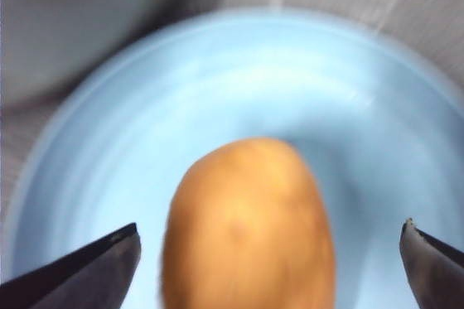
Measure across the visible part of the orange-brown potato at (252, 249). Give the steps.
Actual span ≈ 5.4 cm
Edges: (163, 249), (332, 249)
Span in the image = 332 - 163 = 169 px
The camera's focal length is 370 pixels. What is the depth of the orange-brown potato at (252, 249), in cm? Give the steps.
Distance from the camera = focal length * actual span / span in the image = 370 * 5.4 / 169 = 11.8 cm
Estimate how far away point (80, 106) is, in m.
0.157
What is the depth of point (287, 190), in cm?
11.5
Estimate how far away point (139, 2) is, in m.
0.145
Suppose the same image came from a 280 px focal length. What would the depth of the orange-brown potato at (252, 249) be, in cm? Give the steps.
Distance from the camera = focal length * actual span / span in the image = 280 * 5.4 / 169 = 8.9 cm
